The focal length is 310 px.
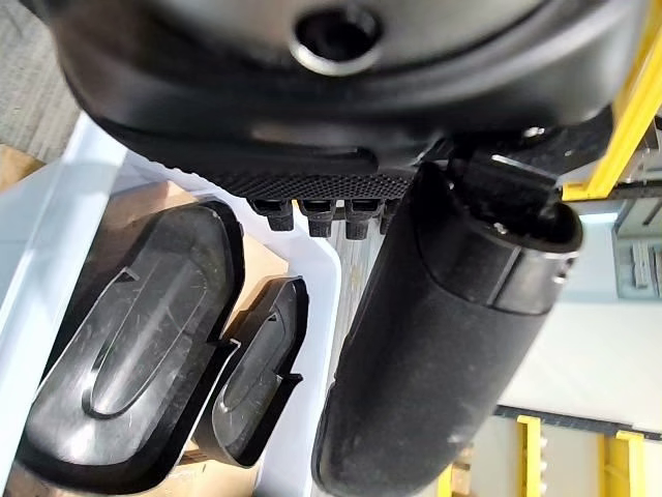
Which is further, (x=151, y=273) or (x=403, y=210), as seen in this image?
(x=151, y=273)

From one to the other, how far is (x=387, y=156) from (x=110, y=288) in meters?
0.276

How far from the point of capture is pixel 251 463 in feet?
1.218

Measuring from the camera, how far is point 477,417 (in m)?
0.074

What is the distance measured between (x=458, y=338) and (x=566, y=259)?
0.077ft

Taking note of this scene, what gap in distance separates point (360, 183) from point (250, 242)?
363mm

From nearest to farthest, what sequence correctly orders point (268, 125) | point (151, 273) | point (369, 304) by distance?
1. point (268, 125)
2. point (369, 304)
3. point (151, 273)

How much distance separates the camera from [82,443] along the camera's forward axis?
0.787 ft

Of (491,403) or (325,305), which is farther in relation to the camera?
(325,305)

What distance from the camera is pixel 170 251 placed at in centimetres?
29.4

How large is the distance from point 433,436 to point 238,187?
80 millimetres

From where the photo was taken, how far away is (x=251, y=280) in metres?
0.417

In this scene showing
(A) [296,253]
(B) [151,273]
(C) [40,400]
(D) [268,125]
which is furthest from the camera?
(A) [296,253]

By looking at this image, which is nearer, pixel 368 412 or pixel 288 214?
pixel 368 412

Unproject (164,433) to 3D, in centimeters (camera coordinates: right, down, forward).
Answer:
(-16.6, 15.5, 28.4)

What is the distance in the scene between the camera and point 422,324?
0.211 ft

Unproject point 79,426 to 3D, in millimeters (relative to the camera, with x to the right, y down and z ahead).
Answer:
(-205, 124, 236)

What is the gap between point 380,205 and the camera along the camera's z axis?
0.110m

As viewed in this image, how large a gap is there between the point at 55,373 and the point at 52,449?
0.061m

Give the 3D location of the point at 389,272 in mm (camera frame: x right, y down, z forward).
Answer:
(9, 2, 69)

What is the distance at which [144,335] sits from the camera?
269mm

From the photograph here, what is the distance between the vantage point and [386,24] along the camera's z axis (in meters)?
0.040

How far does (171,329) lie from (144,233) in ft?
0.299
